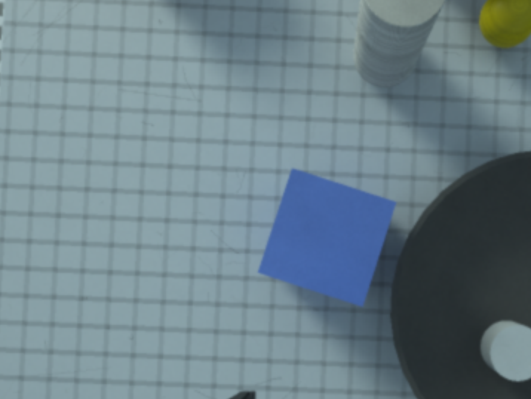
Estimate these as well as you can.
Q: Distance of the cylinder from the lens?
A: 18.1 cm
Q: Work out how the tool tip must move in its own frame to touch the cube seen at 327,238.
A: 3.1 cm to the left, 5.5 cm up, 3.9 cm forward
Q: I'm trying to aim at the ball — tell me the sideways and up/down shift.
A: 5.6 cm to the right, 16.1 cm up
Q: From the wrist cam's point of view, where is the cylinder relative to the gripper's aim, horizontally and vertically?
A: 0.3 cm to the left, 14.1 cm up
